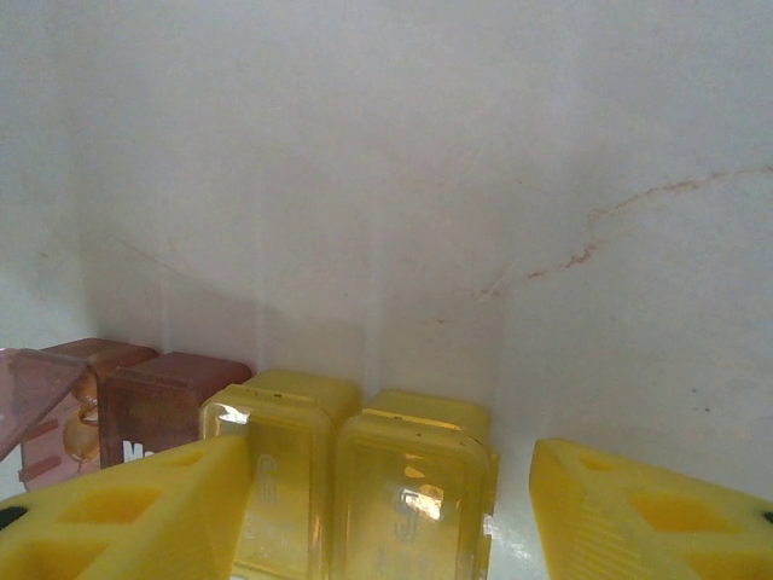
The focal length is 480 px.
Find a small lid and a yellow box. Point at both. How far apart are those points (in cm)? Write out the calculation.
Small lid: at (36, 380), depth ≈ 10.7 cm
Yellow box: at (417, 464), depth ≈ 8.3 cm
Difference in the image plane ≈ 8.6 cm
Depth difference = 10.7 - 8.3 = 2.4 cm
Distance = √(difference in the image plane² + depth difference²) = √(8.6² + 2.4²) = 8.9 cm
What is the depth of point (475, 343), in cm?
10.2
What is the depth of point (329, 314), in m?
0.11
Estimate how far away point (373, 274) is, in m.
0.11
